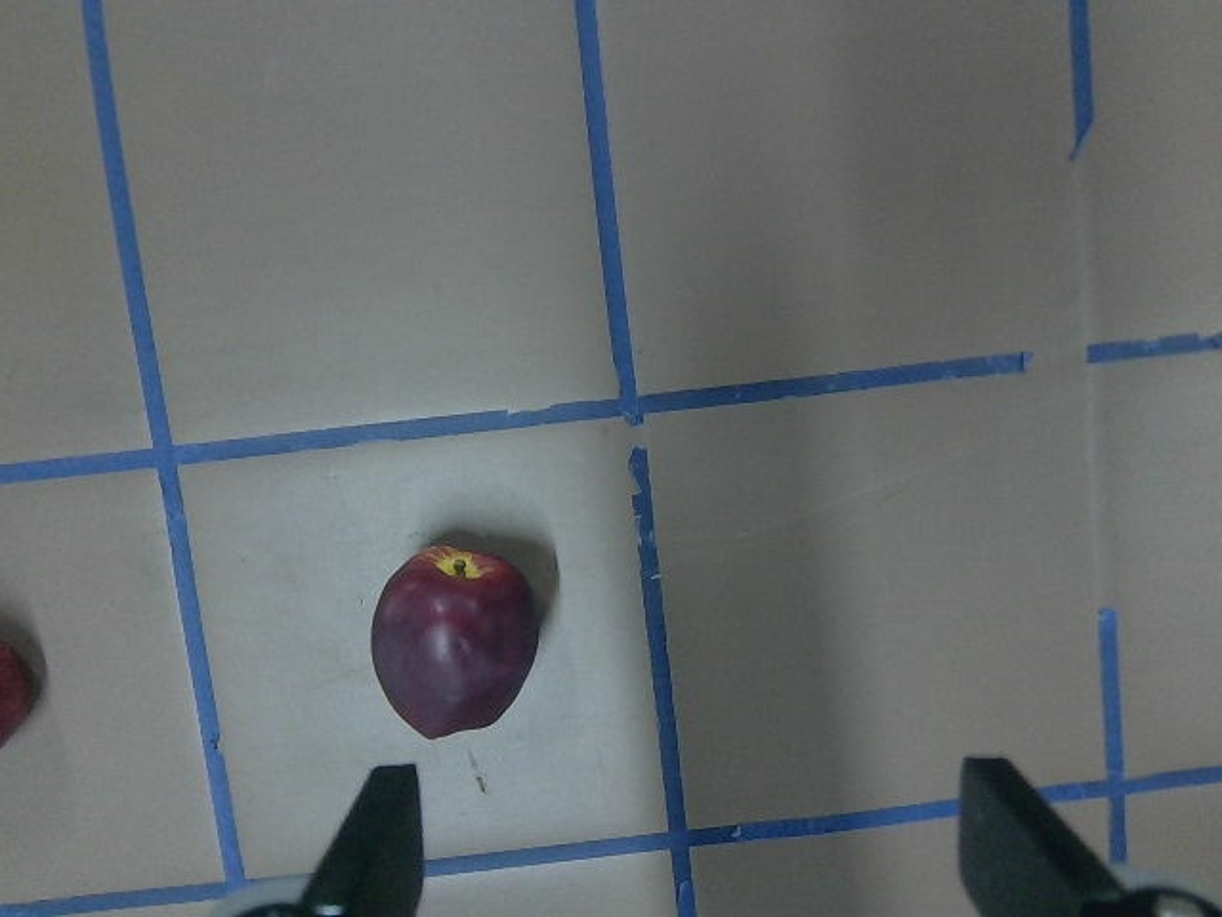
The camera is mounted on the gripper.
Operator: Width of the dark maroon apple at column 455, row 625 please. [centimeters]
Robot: 7.6
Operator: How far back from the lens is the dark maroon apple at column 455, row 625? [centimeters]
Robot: 39.8
